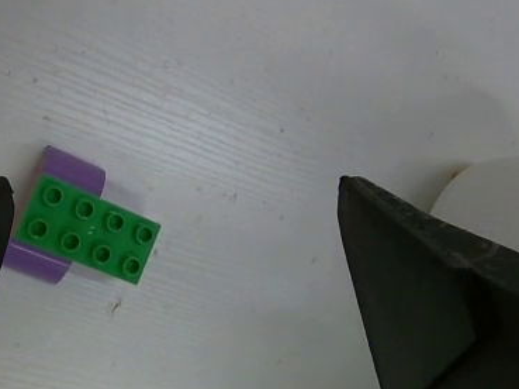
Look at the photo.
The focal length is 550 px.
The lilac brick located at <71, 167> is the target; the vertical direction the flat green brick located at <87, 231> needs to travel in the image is up.
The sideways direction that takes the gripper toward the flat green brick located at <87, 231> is left.
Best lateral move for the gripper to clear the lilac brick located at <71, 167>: right.
